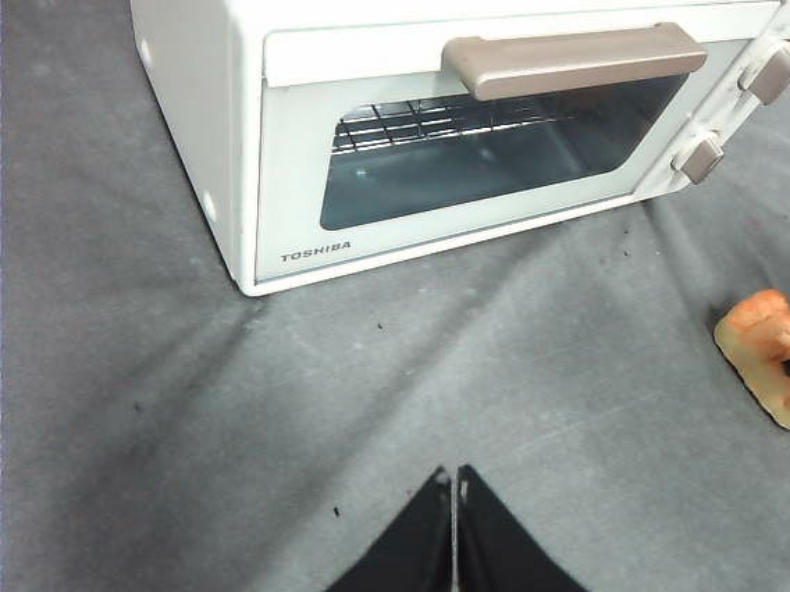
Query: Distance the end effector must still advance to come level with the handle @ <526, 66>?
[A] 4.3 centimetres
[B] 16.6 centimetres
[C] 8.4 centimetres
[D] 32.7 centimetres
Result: [B]
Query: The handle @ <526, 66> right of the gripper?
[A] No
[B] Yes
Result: [B]
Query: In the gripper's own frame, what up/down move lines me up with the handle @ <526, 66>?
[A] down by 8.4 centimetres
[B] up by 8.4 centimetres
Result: [B]
